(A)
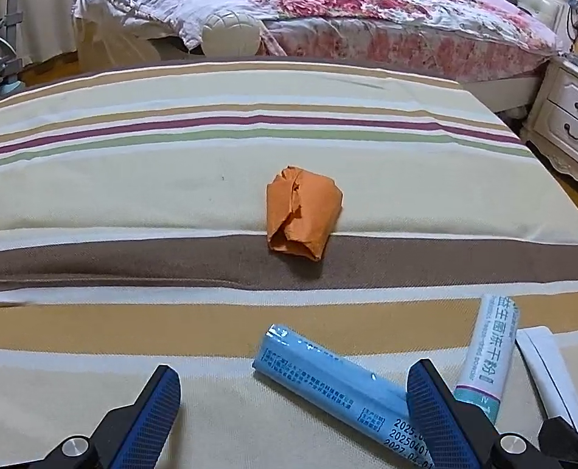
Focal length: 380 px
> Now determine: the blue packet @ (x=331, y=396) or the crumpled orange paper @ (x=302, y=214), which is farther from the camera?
crumpled orange paper
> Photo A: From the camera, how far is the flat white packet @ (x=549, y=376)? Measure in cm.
12.1
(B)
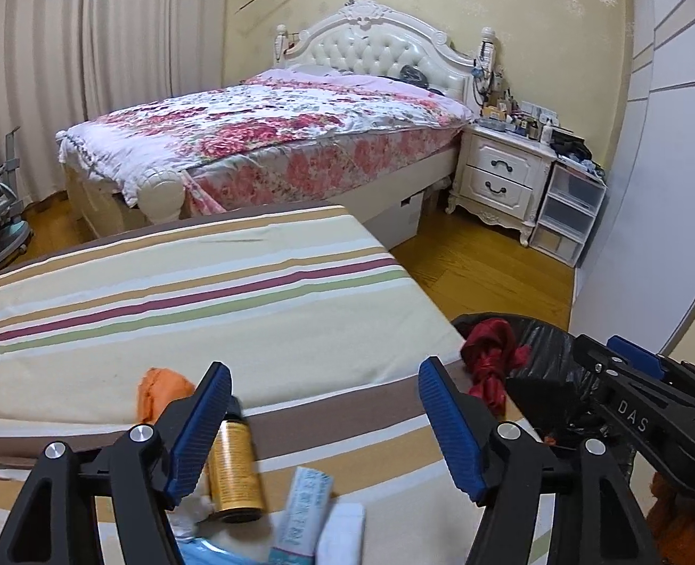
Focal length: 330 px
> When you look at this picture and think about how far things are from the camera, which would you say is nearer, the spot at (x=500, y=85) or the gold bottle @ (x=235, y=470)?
gold bottle @ (x=235, y=470)
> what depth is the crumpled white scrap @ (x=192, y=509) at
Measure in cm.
10.9
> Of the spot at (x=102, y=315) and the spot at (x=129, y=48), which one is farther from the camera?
spot at (x=129, y=48)
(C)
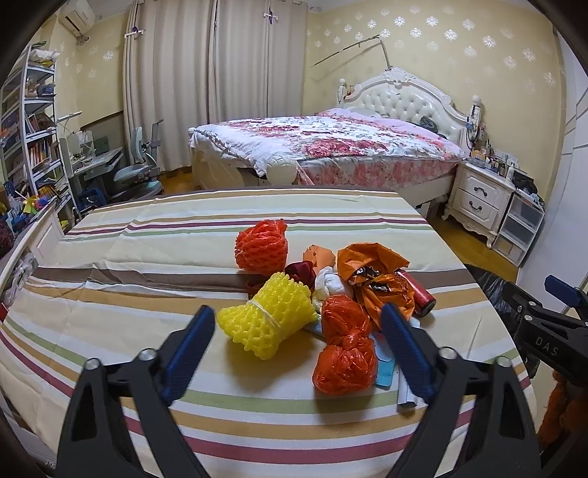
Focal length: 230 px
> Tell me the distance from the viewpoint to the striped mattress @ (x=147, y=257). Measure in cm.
26.2
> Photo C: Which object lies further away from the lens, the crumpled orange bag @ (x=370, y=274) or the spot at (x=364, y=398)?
crumpled orange bag @ (x=370, y=274)
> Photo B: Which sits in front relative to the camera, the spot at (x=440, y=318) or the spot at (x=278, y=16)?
spot at (x=440, y=318)
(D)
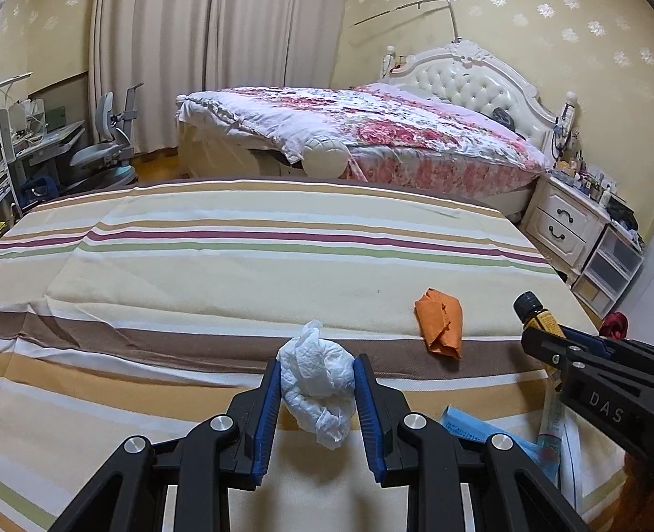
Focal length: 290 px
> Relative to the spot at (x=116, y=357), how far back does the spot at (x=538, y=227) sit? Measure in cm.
134.4
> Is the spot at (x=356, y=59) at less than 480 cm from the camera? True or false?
true
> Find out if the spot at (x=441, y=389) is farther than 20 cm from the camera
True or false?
false
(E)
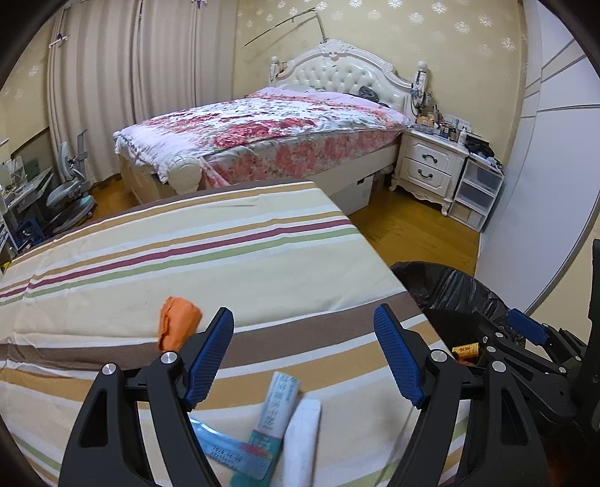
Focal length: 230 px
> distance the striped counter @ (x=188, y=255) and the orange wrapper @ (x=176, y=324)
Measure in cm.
10.0
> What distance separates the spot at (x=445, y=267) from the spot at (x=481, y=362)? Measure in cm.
28.6
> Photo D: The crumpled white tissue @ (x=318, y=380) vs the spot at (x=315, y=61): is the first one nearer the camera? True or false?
true
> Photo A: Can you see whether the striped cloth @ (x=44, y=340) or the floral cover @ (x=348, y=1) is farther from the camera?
floral cover
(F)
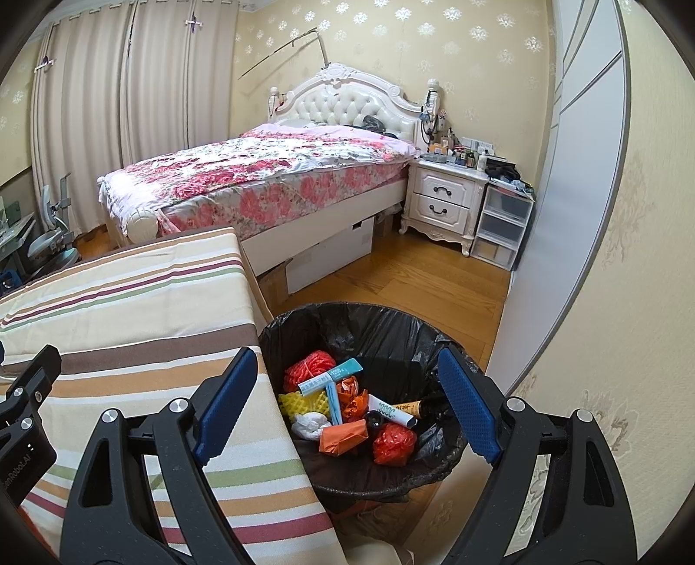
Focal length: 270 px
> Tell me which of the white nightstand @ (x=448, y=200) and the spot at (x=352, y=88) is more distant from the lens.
spot at (x=352, y=88)
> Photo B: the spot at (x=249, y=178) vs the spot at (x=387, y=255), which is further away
spot at (x=249, y=178)
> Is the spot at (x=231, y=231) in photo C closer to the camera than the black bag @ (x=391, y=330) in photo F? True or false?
true
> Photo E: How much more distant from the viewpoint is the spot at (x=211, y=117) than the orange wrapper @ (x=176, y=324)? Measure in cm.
80.1
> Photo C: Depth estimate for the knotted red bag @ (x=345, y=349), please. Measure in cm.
13.3
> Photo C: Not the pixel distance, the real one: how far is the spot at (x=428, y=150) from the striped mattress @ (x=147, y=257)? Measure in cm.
146.1
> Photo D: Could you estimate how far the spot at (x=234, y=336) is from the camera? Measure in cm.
16.7
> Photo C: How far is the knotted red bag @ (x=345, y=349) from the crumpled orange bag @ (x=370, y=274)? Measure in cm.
7.3
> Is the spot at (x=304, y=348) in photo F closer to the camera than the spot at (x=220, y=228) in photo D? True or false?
false
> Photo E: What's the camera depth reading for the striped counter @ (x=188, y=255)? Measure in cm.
23.6
